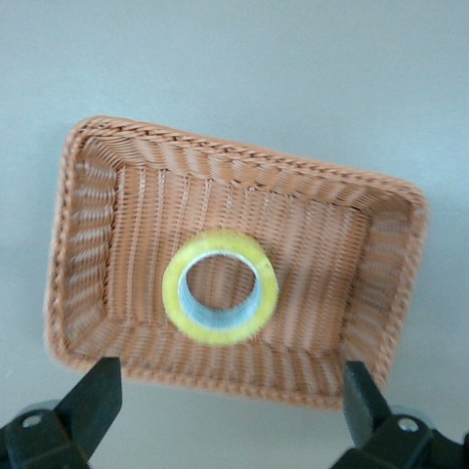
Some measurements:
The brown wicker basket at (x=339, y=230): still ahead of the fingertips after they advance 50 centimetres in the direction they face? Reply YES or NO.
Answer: NO.
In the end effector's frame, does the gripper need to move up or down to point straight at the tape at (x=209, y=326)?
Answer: It's down.
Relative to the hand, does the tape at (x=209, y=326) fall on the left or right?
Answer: The tape at (x=209, y=326)? left.
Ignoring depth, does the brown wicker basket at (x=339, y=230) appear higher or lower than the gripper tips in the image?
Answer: In the image, the brown wicker basket at (x=339, y=230) appears higher than the gripper tips.
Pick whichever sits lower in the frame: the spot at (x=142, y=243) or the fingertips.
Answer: In the frame, the fingertips appear lower than the spot at (x=142, y=243).
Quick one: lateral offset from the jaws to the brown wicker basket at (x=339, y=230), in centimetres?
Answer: Around 10.1 centimetres to the right.
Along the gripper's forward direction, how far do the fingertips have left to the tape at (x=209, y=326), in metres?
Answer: About 0.214 metres, forward only.
